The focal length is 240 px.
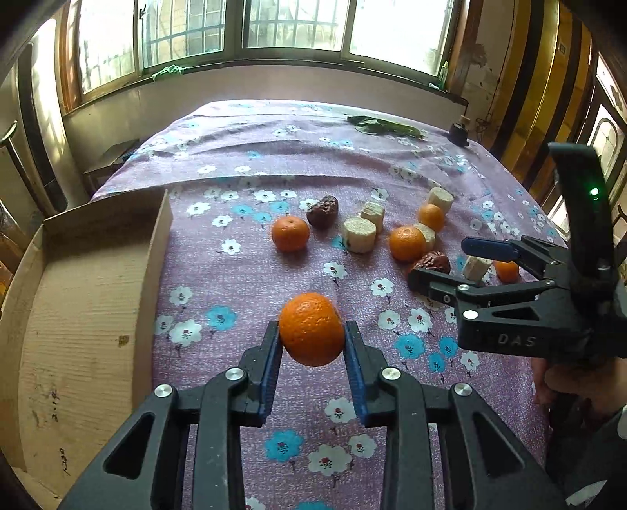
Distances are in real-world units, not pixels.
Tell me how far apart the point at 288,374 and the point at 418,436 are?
0.117 meters

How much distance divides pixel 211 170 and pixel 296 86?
3.477 feet

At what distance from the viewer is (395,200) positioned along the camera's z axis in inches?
11.34

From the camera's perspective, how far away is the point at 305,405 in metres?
0.138

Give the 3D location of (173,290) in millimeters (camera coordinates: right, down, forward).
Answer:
(-119, 22, 180)

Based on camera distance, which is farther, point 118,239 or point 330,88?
point 330,88

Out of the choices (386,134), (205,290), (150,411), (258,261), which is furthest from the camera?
(386,134)

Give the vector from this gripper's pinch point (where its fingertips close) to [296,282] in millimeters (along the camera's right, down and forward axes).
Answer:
(-14, -20, 68)

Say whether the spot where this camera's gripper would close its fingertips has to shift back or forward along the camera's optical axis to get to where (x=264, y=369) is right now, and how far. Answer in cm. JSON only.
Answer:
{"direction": "back", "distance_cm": 5.4}

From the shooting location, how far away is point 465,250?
0.202 metres

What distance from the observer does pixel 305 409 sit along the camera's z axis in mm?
136

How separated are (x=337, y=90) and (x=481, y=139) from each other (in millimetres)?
1003

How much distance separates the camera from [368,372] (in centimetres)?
7.7

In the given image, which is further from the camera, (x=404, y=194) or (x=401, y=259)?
(x=404, y=194)

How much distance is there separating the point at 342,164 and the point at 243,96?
3.632 ft

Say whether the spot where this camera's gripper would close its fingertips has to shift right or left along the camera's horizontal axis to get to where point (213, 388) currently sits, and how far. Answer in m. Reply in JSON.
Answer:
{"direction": "left", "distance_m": 0.032}

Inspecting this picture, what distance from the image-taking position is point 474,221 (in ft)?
0.938

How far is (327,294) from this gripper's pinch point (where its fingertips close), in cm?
6.4

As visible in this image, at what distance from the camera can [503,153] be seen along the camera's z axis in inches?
40.83

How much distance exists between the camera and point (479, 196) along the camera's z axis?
33.5cm

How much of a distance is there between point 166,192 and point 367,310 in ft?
0.697

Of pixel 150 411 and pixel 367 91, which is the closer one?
pixel 150 411

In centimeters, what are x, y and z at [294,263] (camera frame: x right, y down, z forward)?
(-1.6, -0.1, 21.2)

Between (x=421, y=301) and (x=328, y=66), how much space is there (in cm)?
127.0

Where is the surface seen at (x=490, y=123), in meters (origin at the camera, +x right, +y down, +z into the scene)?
(1.150, -0.914, 1.039)

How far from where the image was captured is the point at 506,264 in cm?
21.6

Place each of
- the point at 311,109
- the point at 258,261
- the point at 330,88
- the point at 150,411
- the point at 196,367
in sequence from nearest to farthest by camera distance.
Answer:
the point at 150,411 → the point at 196,367 → the point at 258,261 → the point at 311,109 → the point at 330,88
